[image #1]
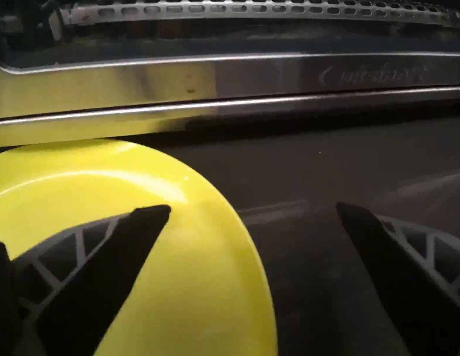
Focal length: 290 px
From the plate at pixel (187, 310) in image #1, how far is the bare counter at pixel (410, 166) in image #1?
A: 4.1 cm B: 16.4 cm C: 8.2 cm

B

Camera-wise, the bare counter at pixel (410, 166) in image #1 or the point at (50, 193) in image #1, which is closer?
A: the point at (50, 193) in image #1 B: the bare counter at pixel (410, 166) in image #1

A

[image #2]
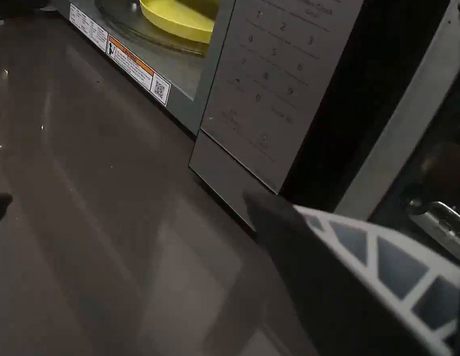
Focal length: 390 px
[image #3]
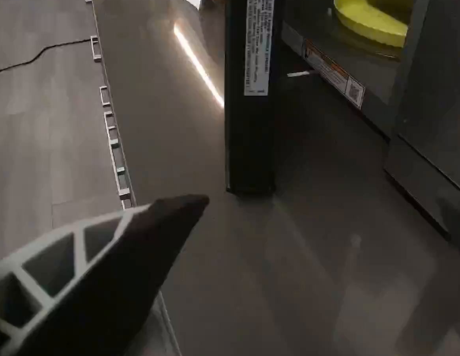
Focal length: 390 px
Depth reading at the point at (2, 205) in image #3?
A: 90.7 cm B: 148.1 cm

B

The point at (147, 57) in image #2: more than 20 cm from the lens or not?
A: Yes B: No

A

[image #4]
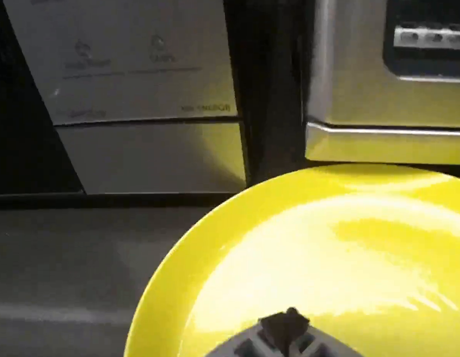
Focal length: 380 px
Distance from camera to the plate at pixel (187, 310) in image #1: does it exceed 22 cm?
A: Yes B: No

B

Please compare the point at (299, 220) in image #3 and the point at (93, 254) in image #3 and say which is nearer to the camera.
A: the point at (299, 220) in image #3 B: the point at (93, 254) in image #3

B

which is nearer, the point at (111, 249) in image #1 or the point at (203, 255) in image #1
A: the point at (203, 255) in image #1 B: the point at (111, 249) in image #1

B

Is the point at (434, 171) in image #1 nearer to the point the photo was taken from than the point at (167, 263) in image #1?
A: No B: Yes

A

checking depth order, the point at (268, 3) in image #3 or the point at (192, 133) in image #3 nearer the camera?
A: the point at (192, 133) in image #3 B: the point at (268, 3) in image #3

B

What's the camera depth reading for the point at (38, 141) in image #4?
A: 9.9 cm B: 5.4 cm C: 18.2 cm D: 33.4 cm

C

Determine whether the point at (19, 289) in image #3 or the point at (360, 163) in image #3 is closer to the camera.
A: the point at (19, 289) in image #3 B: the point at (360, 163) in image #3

A

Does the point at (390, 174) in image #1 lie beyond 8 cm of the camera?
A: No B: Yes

B

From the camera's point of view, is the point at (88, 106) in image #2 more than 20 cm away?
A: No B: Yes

B

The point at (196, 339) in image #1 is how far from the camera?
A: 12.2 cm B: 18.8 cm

A

